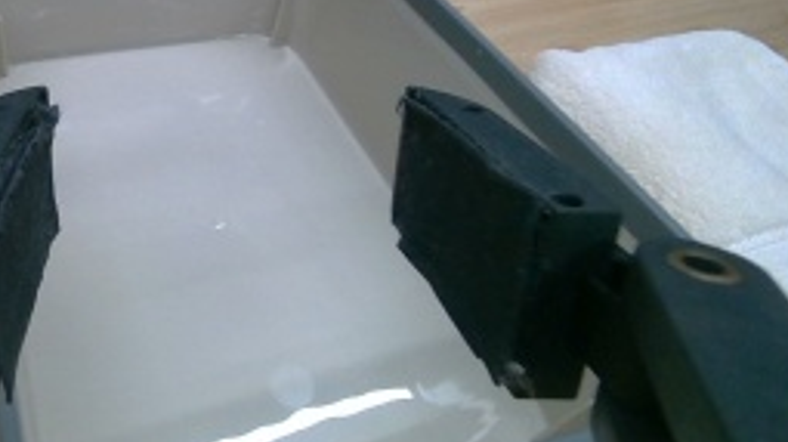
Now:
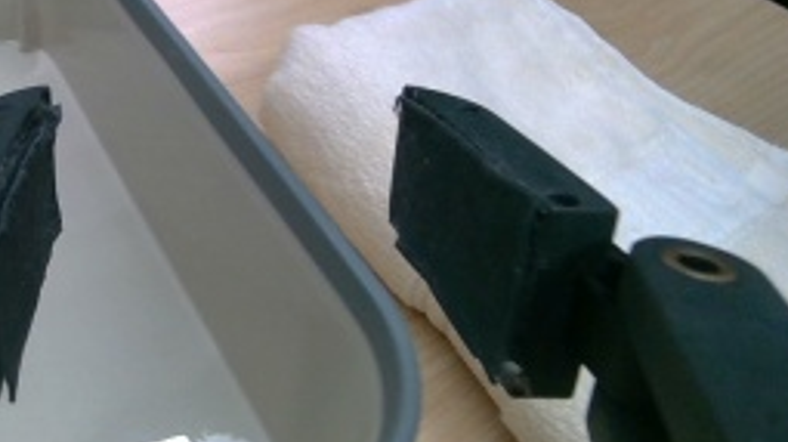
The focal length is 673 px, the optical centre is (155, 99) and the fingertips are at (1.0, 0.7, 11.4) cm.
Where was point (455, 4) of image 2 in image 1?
[692, 48]
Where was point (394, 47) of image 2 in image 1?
[643, 78]
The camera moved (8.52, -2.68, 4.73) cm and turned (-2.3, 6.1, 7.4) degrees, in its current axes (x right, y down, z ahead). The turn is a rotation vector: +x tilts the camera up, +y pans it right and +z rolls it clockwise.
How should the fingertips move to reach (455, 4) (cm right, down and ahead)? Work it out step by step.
In image 1: (692, 48)
Lens distortion: small
Corrected for the turn = (692, 48) rotated by (2.3, -6.1, -7.4) degrees = (575, -34)
Shift in x = 575 - 455 = 120 px
Pixels from centre = 575 - 155 = 420 px
Depth = (focal length * move right - pixels from centre * move ahead) / shift = (673 * 8.52 - 420 * 4.73) / 120 = (5733.96 - 1986.6) / 120 = 3747.36 / 120 = 31.2 cm
Right of the camera = (x - centre x) * depth / focal length = (455 - 155) * 31.2 / 673 = 13.9 cm
Down from the camera = (y - centre y) * depth / focal length = (4 - 99) * 31.2 / 673 = -4.4 cm
Offset = (right, down, depth) - fingertips = (13.9, -4.4, 31.2) - (1.0, 0.7, 11.4) = (12.9, -5.1, 19.8) cm
Between the fingers? no
